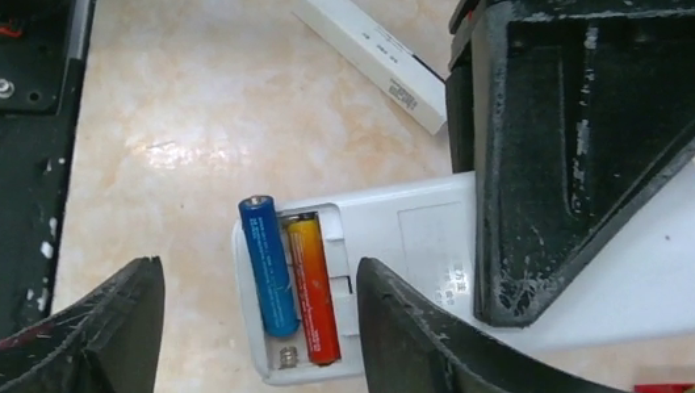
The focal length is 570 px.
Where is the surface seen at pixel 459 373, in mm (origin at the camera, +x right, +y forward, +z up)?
(15, 80, -24)

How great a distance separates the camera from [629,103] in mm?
154

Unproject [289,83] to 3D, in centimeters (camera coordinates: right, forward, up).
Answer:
(-4.5, 42.8, 8.5)

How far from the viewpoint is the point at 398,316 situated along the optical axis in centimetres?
10.6

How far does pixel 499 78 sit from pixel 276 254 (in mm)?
75

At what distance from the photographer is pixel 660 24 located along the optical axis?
5.79 inches

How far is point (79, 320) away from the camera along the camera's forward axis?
0.094 m

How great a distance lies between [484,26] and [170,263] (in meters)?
0.278

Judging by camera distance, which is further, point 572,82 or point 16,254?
point 16,254

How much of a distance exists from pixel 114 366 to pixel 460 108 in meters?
0.133

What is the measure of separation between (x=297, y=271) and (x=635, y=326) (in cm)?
9.2

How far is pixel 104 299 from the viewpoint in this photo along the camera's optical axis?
105 millimetres

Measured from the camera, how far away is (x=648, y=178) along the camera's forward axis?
0.152m

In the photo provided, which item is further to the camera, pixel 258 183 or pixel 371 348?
pixel 258 183

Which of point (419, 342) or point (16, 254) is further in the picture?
point (16, 254)

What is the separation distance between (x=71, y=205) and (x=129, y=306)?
0.296 meters

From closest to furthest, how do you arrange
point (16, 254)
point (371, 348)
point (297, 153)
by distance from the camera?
point (371, 348) → point (16, 254) → point (297, 153)

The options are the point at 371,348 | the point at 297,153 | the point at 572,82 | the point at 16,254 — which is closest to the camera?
the point at 371,348

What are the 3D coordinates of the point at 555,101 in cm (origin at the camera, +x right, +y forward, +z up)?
(5.3, 15.4, 2.4)

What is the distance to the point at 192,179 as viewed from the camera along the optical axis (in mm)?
387

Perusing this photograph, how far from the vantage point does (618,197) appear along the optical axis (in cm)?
15.4

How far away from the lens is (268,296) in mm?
163

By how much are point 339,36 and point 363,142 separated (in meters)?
0.083
